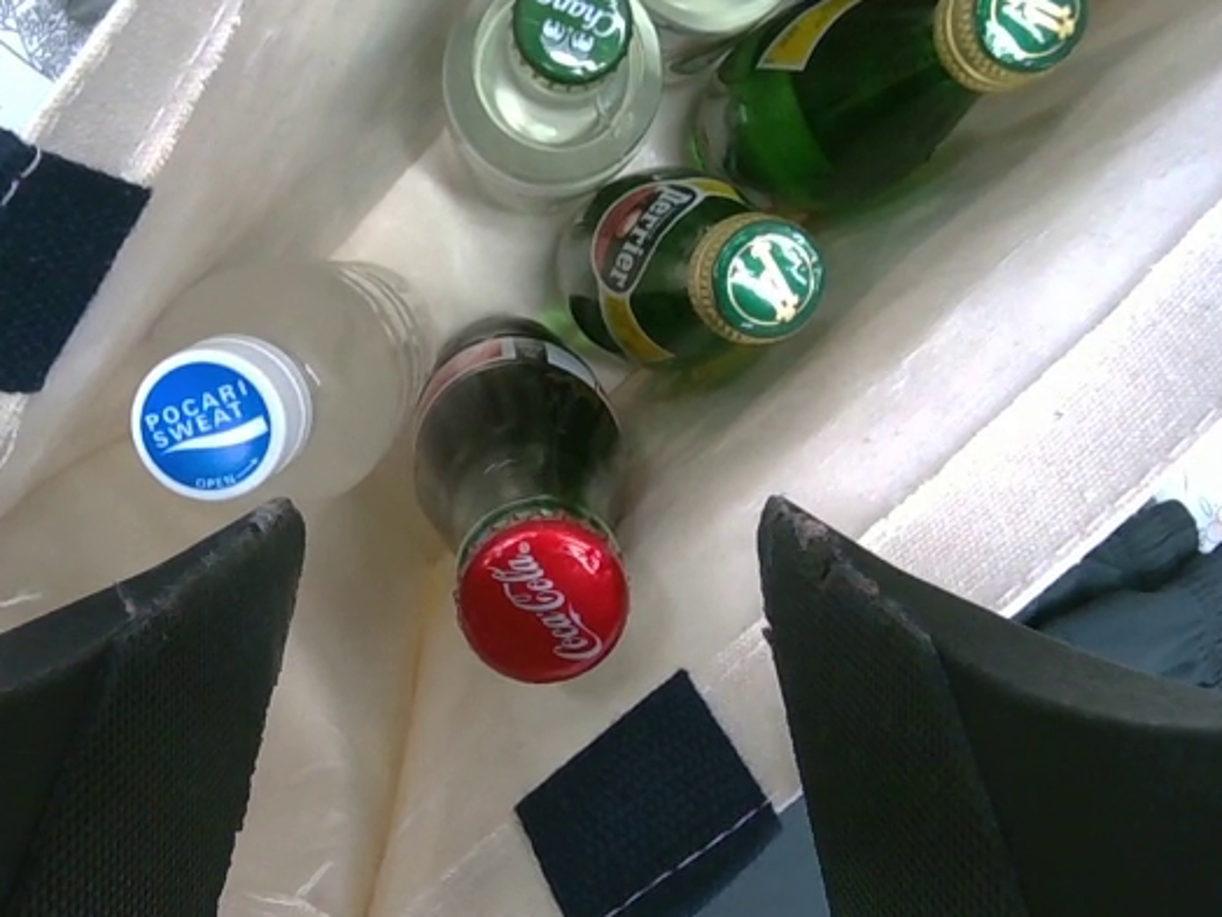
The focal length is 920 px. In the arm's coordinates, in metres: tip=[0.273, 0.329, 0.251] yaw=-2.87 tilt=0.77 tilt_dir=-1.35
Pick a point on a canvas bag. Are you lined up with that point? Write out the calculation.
Canvas bag: pixel (1034, 332)
Going straight down, the gripper lands at: (526, 520)
Error right in the picture ≈ 0.091 m
Error up in the picture ≈ 0.030 m
Picture right, in the arm's axes = (cos(yaw), sin(yaw)) = (cos(-2.87), sin(-2.87)) = (-0.963, -0.268)
Picture up, in the arm's axes = (-sin(yaw), cos(yaw)) = (0.268, -0.963)
Move = error right · picture right + error up · picture up = 0.091 · (-0.963, -0.268) + 0.030 · (0.268, -0.963) = (-0.080, -0.053) m
Target = tip + move = (0.273, 0.329) + (-0.080, -0.053) = (0.193, 0.276) m
Length of the move = √((-0.080)² + (-0.053)²) = 0.096 m
Lined up (within 0.02 m)? 0.096 ≥ 0.02, so no
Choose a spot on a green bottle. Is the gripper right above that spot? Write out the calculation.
Green bottle: pixel (838, 99)
Going straight down, the gripper lands at: (526, 520)
Error right in the picture ≈ 0.090 m
Error up in the picture ≈ 0.091 m
Picture right, in the arm's axes = (cos(yaw), sin(yaw)) = (cos(-2.87), sin(-2.87)) = (-0.963, -0.268)
Picture up, in the arm's axes = (-sin(yaw), cos(yaw)) = (0.268, -0.963)
Move = error right · picture right + error up · picture up = 0.090 · (-0.963, -0.268) + 0.091 · (0.268, -0.963) = (-0.062, -0.112) m
Target = tip + move = (0.273, 0.329) + (-0.062, -0.112) = (0.211, 0.217) m
Length of the move = √((-0.062)² + (-0.112)²) = 0.128 m
Lined up (within 0.02 m)? 0.128 ≥ 0.02, so no
